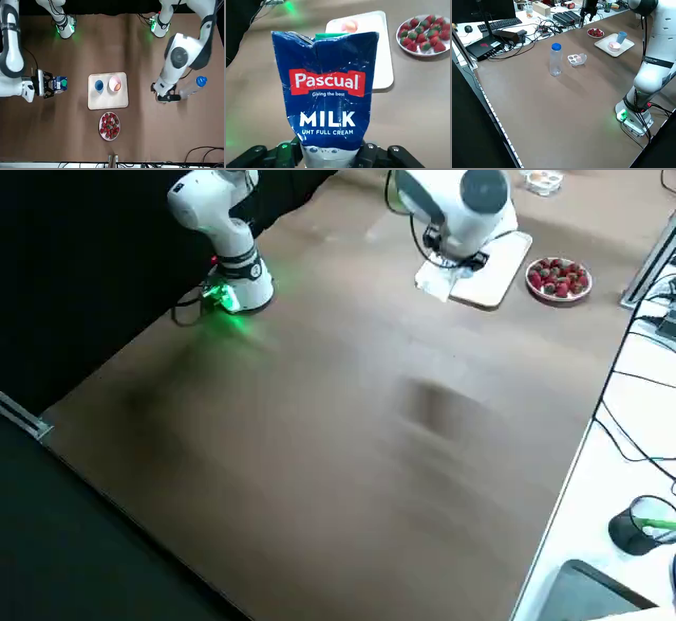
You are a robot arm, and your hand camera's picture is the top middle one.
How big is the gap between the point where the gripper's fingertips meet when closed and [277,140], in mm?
382

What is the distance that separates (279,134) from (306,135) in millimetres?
437

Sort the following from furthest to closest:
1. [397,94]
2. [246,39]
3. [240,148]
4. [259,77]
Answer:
[246,39] > [259,77] > [240,148] > [397,94]

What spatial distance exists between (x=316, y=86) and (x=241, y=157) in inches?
2.81

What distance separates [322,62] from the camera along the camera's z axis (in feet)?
0.251

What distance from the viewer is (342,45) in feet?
0.241

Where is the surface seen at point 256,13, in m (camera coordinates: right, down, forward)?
(-0.557, -0.482, 0.915)

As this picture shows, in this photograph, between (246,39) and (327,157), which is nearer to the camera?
(327,157)

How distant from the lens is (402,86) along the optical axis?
1.378ft

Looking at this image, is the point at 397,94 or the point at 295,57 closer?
the point at 295,57

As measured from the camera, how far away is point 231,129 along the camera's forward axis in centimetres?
53.1

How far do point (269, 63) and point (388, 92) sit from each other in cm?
55.7

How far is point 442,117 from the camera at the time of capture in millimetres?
352

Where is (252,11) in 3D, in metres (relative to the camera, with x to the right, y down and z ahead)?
(-0.569, -0.485, 0.885)

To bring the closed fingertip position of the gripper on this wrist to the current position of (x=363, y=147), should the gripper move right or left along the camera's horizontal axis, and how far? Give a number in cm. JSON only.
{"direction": "right", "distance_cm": 2.8}

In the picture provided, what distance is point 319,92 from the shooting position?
0.269 ft

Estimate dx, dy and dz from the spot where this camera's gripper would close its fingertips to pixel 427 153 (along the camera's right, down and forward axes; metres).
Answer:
(0.225, 0.114, 0.172)

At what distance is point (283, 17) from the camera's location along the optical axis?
80.8 centimetres

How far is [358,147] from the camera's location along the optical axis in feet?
0.302

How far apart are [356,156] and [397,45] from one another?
19.14 inches

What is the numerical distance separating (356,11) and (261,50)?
0.533 m

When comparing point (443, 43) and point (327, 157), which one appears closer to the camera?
point (327, 157)

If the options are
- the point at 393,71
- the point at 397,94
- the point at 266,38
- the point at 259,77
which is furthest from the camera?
the point at 266,38

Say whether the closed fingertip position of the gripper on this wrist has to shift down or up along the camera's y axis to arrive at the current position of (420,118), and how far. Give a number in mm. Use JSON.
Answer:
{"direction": "down", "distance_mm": 38}

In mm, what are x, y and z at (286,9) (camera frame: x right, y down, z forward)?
(-327, -470, 843)

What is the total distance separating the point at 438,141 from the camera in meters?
0.332
